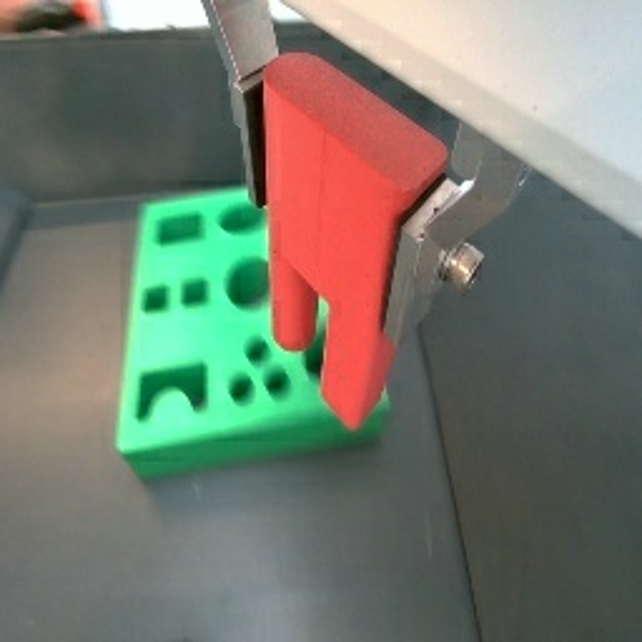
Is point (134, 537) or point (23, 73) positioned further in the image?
point (23, 73)

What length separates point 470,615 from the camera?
30.9 centimetres

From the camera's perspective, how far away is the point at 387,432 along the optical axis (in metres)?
0.378

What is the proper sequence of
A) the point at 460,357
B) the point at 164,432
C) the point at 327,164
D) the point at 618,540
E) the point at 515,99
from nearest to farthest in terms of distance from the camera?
the point at 515,99
the point at 327,164
the point at 618,540
the point at 164,432
the point at 460,357

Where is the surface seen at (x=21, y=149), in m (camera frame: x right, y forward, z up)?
(-0.369, 0.489, 0.163)

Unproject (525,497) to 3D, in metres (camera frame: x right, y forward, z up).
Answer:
(0.162, 0.297, -0.102)

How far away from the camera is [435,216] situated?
0.102 metres

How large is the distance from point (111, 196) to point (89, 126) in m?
0.074

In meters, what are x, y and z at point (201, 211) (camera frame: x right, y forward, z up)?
(-0.128, 0.446, 0.094)

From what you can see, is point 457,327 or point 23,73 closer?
point 457,327

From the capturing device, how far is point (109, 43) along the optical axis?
1.428ft

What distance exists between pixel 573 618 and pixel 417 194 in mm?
271

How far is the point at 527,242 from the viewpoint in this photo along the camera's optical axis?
35.1 cm

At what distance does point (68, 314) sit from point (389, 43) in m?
0.474

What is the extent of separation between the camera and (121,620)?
1.015 ft

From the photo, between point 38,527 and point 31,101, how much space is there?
365 millimetres

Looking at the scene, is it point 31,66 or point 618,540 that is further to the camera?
point 31,66

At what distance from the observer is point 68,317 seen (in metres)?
0.443

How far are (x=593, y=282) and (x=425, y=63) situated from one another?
0.297 meters

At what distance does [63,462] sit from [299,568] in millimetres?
235

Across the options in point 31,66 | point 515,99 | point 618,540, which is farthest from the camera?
point 31,66

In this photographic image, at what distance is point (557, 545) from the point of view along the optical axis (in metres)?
0.272

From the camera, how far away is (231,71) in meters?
0.131
